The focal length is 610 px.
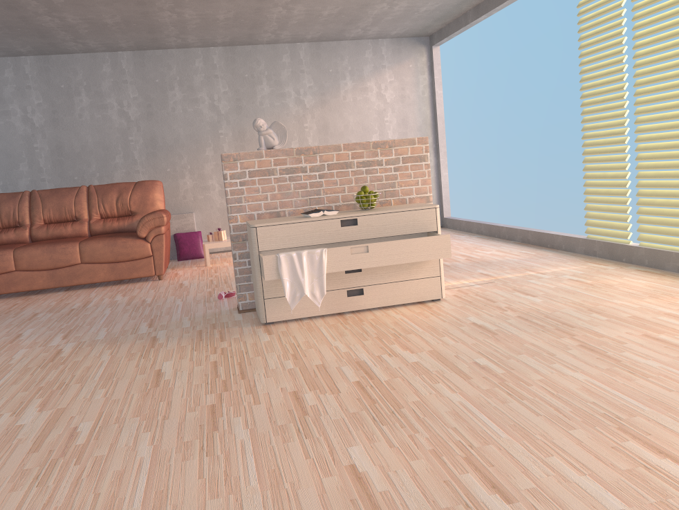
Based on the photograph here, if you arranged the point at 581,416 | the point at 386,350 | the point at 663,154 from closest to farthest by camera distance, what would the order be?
the point at 581,416
the point at 386,350
the point at 663,154

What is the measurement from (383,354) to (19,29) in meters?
5.07

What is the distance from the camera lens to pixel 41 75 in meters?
6.98

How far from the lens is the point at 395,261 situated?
3585 millimetres

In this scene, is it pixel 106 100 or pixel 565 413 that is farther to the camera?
pixel 106 100

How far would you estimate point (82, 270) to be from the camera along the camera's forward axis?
567 centimetres

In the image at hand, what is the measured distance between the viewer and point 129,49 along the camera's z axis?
7.06 metres

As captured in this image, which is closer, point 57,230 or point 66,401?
point 66,401

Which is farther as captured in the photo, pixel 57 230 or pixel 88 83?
pixel 88 83

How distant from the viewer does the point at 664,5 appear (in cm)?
398

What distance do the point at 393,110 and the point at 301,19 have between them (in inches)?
76.2

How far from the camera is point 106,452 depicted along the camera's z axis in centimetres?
210

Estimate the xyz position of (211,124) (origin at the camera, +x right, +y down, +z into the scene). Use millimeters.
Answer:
(-1555, -1585, 7434)

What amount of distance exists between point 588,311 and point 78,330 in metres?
3.15

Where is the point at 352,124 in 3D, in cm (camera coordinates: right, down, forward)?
(17, -166, 780)

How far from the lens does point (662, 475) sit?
5.38 ft

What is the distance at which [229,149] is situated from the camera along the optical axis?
7.51 m

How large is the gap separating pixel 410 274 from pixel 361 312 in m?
0.39

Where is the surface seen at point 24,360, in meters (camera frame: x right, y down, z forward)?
(-1.74, 0.58, 3.39)

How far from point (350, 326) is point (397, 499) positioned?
1859mm

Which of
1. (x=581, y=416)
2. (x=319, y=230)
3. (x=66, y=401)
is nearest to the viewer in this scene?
(x=581, y=416)

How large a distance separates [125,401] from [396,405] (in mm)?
1165

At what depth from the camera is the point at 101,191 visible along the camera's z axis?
20.9 ft
